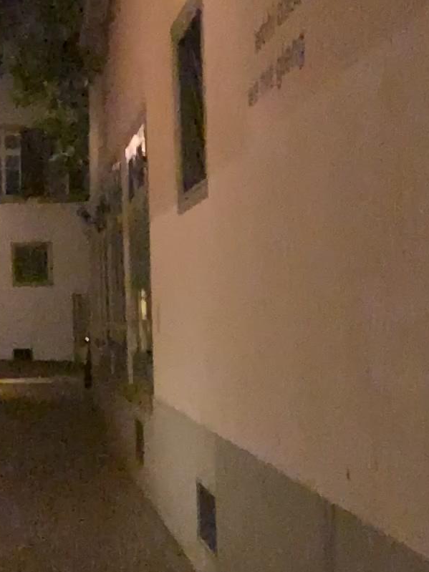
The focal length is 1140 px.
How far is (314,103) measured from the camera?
357 cm

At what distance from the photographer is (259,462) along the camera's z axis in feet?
14.6

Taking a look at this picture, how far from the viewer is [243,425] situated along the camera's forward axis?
4.72 metres

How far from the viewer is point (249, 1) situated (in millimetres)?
4447

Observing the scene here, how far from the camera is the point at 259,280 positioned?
440 cm

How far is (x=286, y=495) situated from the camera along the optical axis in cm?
410

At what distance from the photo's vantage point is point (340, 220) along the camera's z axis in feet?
11.1

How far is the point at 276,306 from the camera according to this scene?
13.7 feet

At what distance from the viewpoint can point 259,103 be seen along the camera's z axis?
4353 mm
